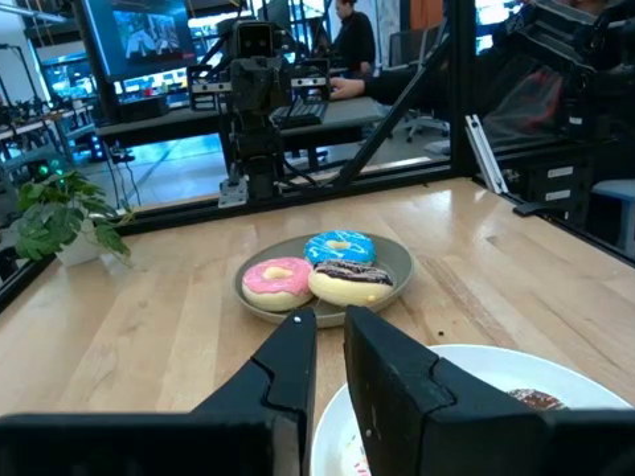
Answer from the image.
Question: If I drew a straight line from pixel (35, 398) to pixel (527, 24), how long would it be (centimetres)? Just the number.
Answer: 98.8

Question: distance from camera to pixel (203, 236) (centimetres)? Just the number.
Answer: 68.6

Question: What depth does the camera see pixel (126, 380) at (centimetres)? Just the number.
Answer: 37.4

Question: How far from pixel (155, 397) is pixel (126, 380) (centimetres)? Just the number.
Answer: 4.4

